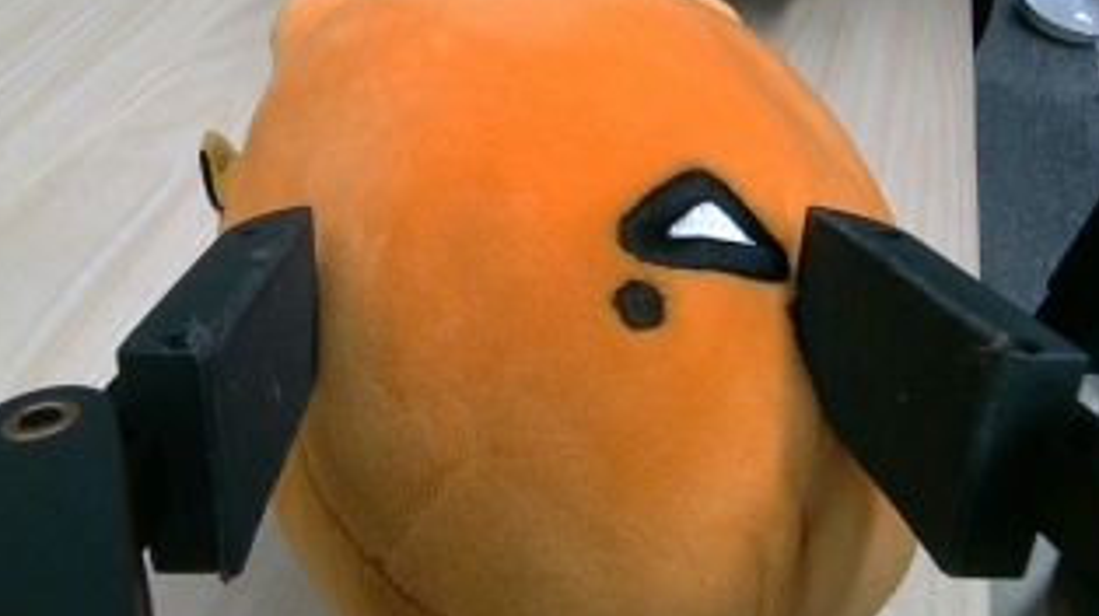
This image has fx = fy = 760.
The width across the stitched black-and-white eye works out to 0.011 meters.
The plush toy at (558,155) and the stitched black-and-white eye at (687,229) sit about 0.017 meters from each other.
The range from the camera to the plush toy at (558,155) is 0.089 meters.
